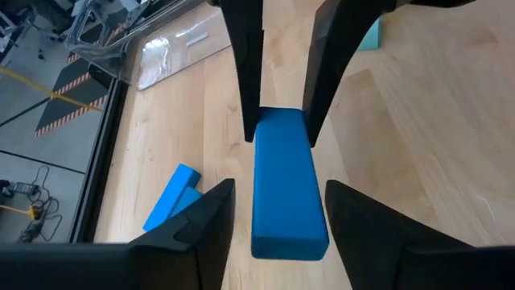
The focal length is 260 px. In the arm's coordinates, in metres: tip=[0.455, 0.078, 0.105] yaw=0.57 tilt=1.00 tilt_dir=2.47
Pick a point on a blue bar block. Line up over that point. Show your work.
Blue bar block: pixel (286, 184)
Spot straight below the gripper: (283, 192)
Gap right in the picture ≈ 0.007 m
Gap up in the picture ≈ -0.003 m
Picture right, in the arm's axes = (cos(yaw), sin(yaw)) = (cos(0.57), sin(0.57)) = (0.842, 0.540)
Picture up, in the arm's axes = (-sin(yaw), cos(yaw)) = (-0.540, 0.842)
Move = gap right · picture right + gap up · picture up = 0.007 · (0.842, 0.540) + (-0.003) · (-0.540, 0.842) = (0.008, 0.001) m
Goal = tip + move = (0.455, 0.078) + (0.008, 0.001) = (0.463, 0.079) m
Distance to move = √(0.008² + 0.001²) = 0.008 m
Lined up before the move (within 0.02 m)? 0.008 < 0.02, so yes
